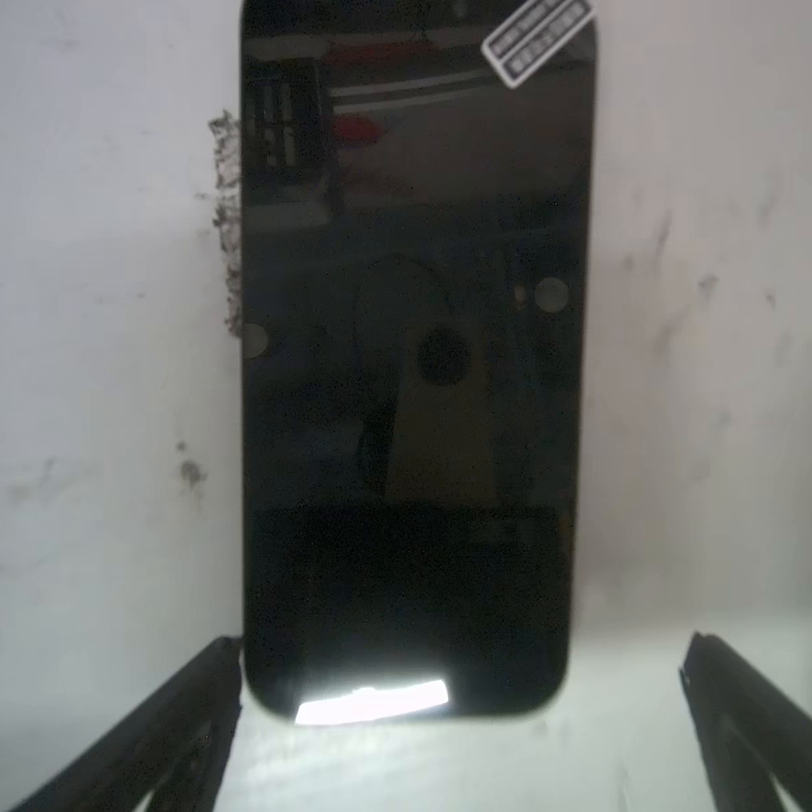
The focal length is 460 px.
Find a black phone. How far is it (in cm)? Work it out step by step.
Location: (414, 173)
Endpoints: (242, 359), (580, 364)
Apparent size = sqrt((580 - 242)^2 + (364 - 359)^2) = 338 px
Real size: about 7.2 cm
Depth = focal length * real size / apparent size = 460 * 7.2 / 338 = 9.8 cm
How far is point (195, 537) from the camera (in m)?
0.102
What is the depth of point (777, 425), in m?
0.111
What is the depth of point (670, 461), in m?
0.109
